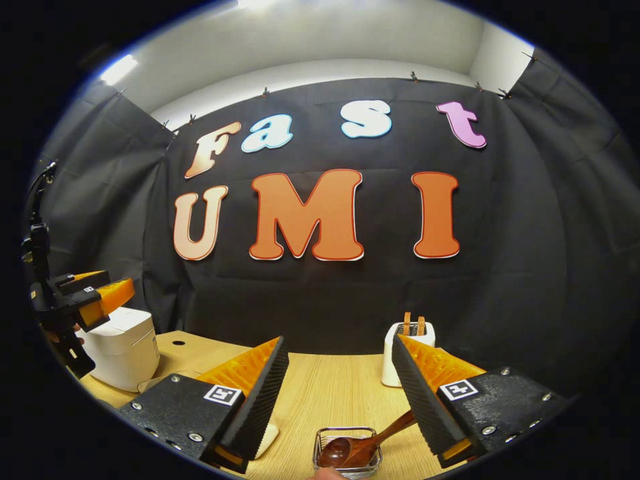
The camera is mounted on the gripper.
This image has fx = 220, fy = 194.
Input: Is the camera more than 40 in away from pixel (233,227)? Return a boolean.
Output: false
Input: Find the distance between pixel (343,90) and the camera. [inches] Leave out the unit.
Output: 28.0
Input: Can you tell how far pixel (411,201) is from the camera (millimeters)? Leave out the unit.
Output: 598
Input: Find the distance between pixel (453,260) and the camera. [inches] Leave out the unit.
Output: 22.1
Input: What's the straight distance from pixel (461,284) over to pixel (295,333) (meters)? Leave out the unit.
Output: 0.575
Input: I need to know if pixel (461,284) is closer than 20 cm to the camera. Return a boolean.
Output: false
